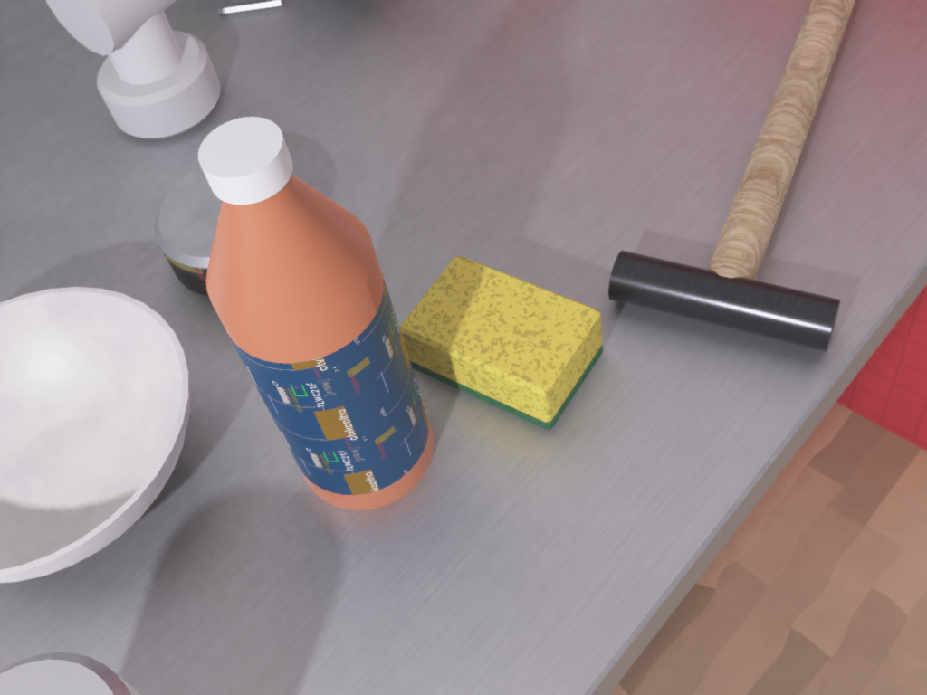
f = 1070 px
- Where along the depth axis is the hammer seen at (753, 217), counting from the camera?
A. 0.95 metres
B. 0.32 metres
C. 0.55 metres
- C
- is point (413, 319) nearer to camera compared to the bottle seen at (312, 322)
A. No
B. Yes
- A
- Which of point (135, 278) and point (283, 340) is the camera farther from?
A. point (283, 340)
B. point (135, 278)
- B
